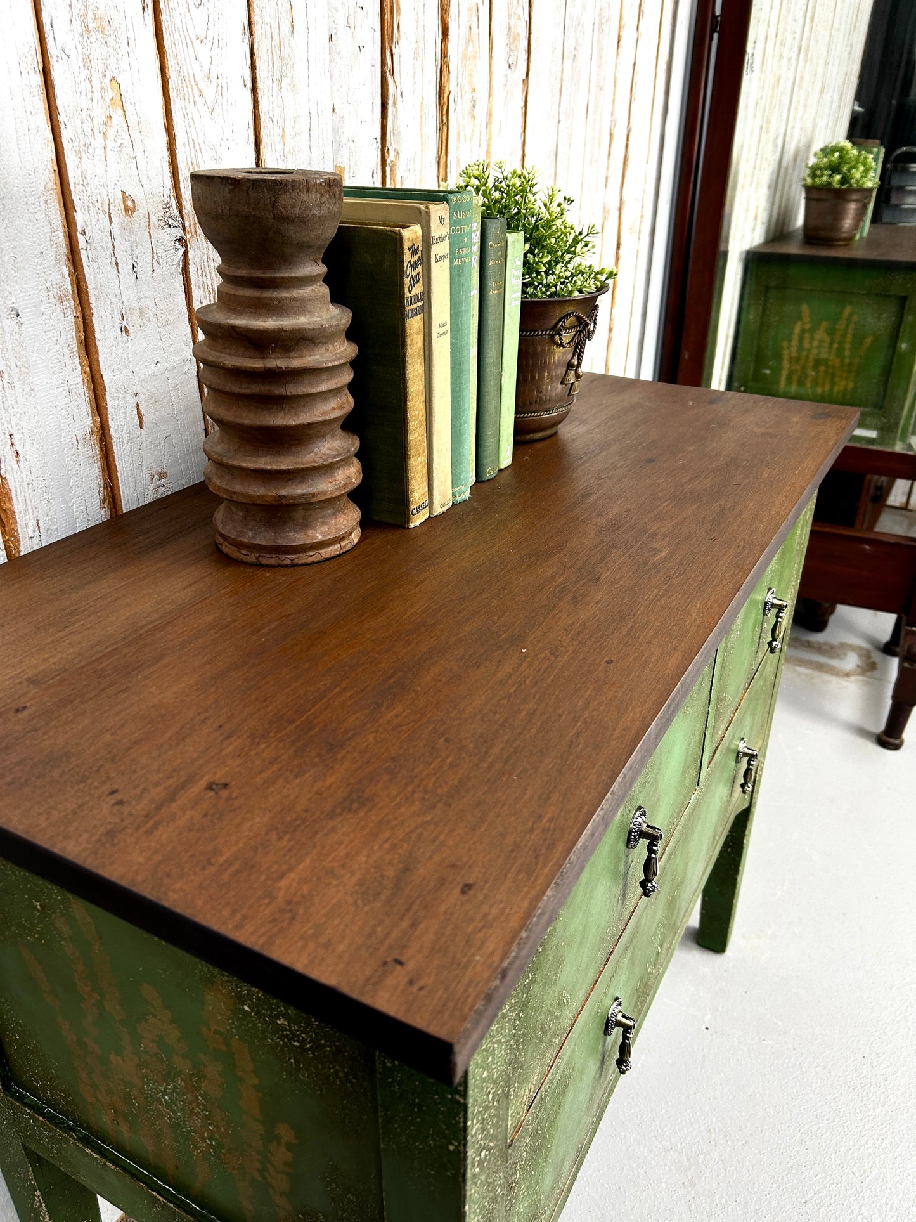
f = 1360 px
(1) How big is the depth gap between the small potted plant seen at 544,291 and point 7,158? No need to be exact.
Solution: 10 inches
(2) How much is the distance from the small potted plant seen at 544,291 to the turned wooden candle holder seen at 275,368? No need to be exact.
Solution: 12 inches
(3) How far away does the turned wooden candle holder sit from the point where this was shot? No need to be exact.
Solution: 31 inches
(4) From where this photo was taken, how far away is the stack of book? No need to be exact.
Solution: 34 inches
(5) How far does point 300,685 lie from the point of view of this shot? No need to be exact.
Solution: 28 inches
